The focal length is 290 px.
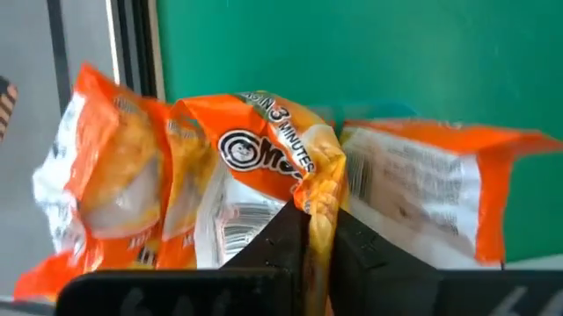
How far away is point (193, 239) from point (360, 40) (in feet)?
0.543

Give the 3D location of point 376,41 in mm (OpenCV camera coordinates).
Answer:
(63, -82, 194)

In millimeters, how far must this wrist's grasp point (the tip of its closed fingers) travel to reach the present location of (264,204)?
20

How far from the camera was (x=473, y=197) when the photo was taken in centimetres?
8.3

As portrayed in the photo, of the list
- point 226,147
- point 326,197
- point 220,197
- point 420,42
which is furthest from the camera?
point 420,42

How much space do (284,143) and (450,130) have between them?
0.056 meters

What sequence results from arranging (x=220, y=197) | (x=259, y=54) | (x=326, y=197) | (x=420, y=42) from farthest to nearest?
(x=259, y=54) → (x=420, y=42) → (x=220, y=197) → (x=326, y=197)

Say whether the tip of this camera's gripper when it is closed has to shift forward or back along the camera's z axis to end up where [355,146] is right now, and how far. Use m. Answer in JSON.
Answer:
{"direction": "forward", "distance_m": 0.034}

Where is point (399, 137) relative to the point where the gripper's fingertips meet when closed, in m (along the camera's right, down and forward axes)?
(0.035, -0.028, 0.002)

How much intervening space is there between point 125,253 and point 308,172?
0.290ft

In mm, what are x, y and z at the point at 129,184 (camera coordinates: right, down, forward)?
(-62, 10, 114)

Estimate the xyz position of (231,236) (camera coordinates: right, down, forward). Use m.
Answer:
(-0.023, 0.033, 0.124)

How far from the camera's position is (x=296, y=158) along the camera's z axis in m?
0.094

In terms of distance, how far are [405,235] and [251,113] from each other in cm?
7.1

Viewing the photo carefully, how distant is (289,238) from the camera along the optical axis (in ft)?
0.236

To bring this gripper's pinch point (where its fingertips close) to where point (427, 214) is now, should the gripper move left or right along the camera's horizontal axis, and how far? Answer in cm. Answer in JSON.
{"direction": "right", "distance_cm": 3.7}

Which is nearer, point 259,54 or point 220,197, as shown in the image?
point 220,197

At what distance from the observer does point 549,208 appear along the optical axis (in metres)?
0.181

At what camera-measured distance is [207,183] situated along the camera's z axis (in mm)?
139

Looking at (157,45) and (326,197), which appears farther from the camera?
(157,45)

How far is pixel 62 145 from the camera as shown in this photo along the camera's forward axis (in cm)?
11.0

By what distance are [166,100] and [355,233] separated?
0.211m

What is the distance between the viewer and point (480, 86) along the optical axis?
0.182 metres

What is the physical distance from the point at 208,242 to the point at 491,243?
107 millimetres

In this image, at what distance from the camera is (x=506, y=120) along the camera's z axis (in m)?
0.181

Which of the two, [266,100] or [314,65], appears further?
[314,65]

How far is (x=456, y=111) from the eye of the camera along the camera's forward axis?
0.187 m
